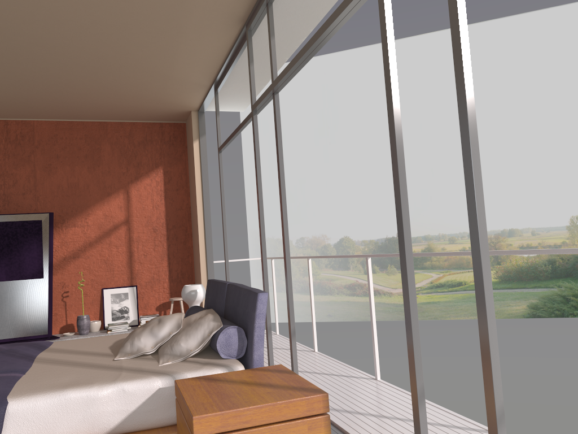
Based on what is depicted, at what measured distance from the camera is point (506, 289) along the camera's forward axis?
20.9 m

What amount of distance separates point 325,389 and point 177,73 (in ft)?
11.9

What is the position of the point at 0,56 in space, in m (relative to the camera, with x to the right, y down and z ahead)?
(-2.70, -1.50, 4.68)

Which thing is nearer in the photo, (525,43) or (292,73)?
(292,73)

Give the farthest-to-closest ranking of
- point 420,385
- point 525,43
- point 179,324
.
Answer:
1. point 525,43
2. point 179,324
3. point 420,385

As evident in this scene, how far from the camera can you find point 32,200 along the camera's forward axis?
6.65 m

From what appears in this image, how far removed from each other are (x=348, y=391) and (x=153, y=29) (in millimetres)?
3413

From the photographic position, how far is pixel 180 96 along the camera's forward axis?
6241mm

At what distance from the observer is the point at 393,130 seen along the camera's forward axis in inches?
85.8

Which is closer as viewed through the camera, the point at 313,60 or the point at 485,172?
the point at 485,172

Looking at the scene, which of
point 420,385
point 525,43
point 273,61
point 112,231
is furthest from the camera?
point 525,43

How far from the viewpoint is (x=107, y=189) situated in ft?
22.9

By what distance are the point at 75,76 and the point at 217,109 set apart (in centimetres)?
157

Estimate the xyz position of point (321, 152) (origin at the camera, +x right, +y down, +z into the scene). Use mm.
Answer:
(1552, -3091, 23939)

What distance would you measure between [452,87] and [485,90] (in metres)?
1.33

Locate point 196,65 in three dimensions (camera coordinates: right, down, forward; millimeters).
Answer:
(-967, -1588, 5246)

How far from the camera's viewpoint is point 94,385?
2.49m

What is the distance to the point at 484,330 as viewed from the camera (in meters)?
1.74

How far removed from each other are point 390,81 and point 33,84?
15.4 feet

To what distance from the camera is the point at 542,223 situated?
2050 cm

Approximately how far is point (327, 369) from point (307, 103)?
825 inches

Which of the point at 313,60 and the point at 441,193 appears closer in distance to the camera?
the point at 441,193

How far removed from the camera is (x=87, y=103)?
20.4 ft
